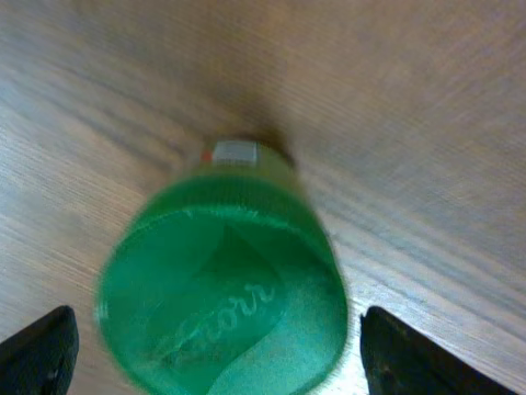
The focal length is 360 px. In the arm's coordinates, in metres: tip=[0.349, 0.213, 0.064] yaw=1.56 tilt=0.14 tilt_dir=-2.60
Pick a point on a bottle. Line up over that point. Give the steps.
Bottle: pixel (223, 312)
Where the gripper would land: (213, 327)
Error right in the image ~ 0.003 m
Error up in the image ~ 0.010 m
Image right, in the arm's axes = (cos(yaw), sin(yaw)) = (cos(1.56), sin(1.56)) = (0.011, 1.000)
Image up, in the arm's axes = (-sin(yaw), cos(yaw)) = (-1.000, 0.011)
Move = error right * image right + error up * image up = 0.003 * (0.011, 1.000) + 0.010 * (-1.000, 0.011) = (-0.010, 0.003) m
New position = tip + move = (0.349, 0.213) + (-0.010, 0.003) = (0.339, 0.216) m
Distance to move = sqrt((-0.010)**2 + 0.003**2) = 0.010 m
Lined up before the move (within 0.02 m)? 0.010 < 0.02, so yes
